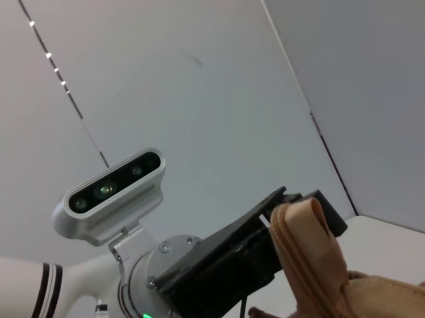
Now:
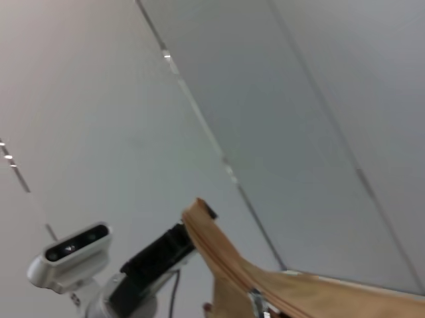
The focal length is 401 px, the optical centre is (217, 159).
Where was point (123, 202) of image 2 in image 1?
[182, 129]
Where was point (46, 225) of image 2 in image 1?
[99, 152]
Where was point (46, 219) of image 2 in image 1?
[98, 144]
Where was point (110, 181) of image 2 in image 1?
[169, 105]
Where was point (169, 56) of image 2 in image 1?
out of view
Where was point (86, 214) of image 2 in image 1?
[143, 141]
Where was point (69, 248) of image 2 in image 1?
[105, 190]
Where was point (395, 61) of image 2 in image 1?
out of view
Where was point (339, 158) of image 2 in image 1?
out of view
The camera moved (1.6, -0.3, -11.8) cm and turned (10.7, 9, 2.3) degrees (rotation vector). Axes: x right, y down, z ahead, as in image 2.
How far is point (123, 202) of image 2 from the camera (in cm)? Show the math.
Match in image 1: (182, 129)
Lens distortion: small
Without the rotation = (182, 129) rotated by (-10.7, -9, -2.3) degrees = (117, 207)
Disparity in x = 117 - 123 = -6 px, too small to triangulate
Estimated depth: about 86.7 cm
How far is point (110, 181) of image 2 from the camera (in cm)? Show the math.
Match in image 1: (169, 105)
Lens distortion: small
Without the rotation = (169, 105) rotated by (-10.7, -9, -2.3) degrees = (103, 183)
Disparity in x = 103 - 110 = -7 px, too small to triangulate
Estimated depth: about 86.3 cm
